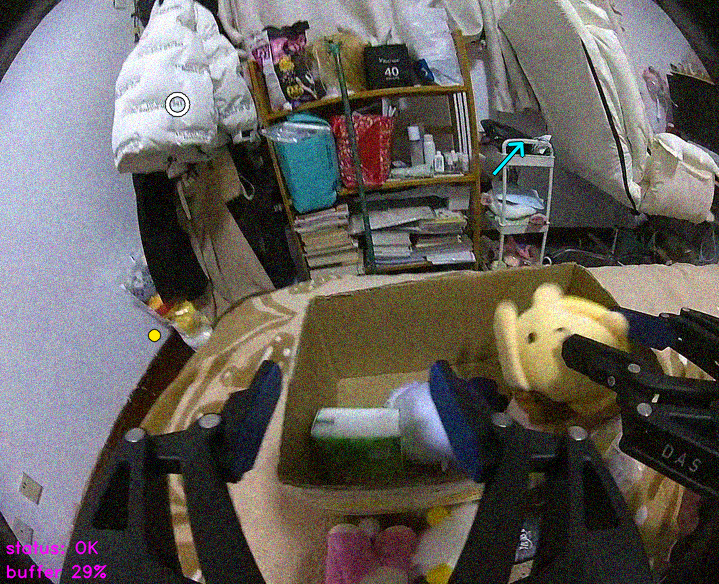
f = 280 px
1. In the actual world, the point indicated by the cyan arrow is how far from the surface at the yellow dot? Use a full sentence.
Going straight from the point indicated by the cyan arrow to the surface at the yellow dot covers 1.472 meters.
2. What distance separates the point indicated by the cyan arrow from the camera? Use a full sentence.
Measured from the camera, the point indicated by the cyan arrow is 0.625 meters away.
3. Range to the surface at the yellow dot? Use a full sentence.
Seen from the camera, the surface at the yellow dot lies at a depth of 0.902 meters.
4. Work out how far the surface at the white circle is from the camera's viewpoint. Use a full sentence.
The estimated depth of the surface at the white circle from the camera is 0.435 meters.
